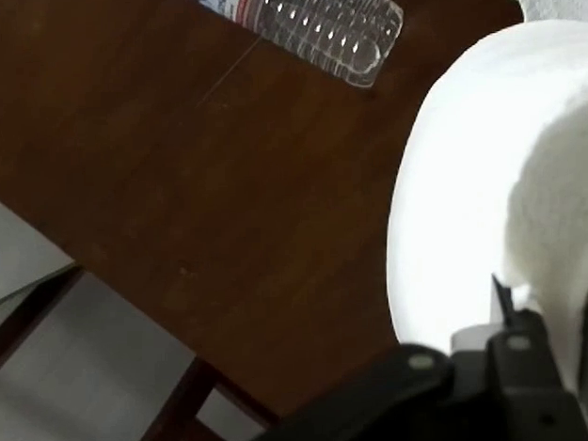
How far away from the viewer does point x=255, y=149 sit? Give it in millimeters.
607
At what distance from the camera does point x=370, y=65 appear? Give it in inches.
19.6
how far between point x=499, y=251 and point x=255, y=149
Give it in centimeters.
46.8
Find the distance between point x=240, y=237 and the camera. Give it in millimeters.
655
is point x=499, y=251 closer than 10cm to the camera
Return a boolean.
False
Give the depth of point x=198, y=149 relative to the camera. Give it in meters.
0.623
